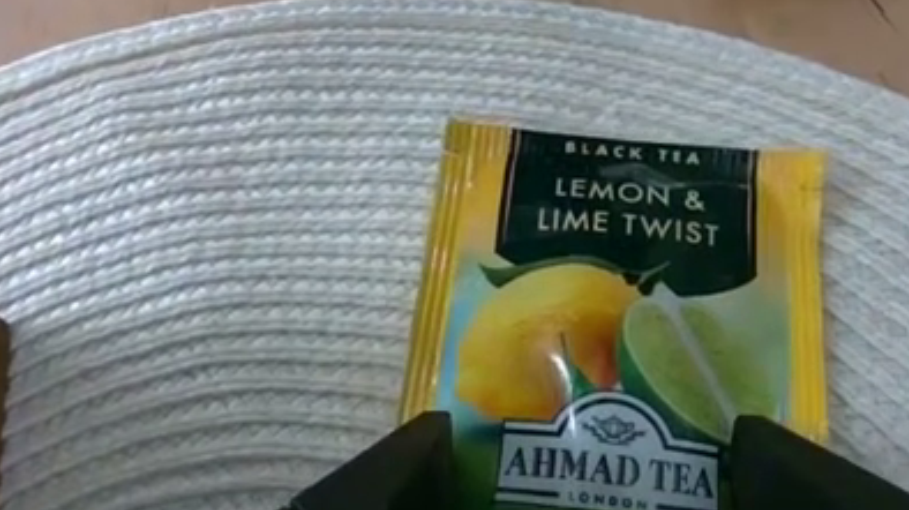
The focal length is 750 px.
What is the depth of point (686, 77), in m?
0.14
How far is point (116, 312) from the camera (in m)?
0.12
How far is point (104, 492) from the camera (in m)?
0.11
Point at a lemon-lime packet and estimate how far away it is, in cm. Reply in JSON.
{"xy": [617, 310], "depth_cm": 10.9}
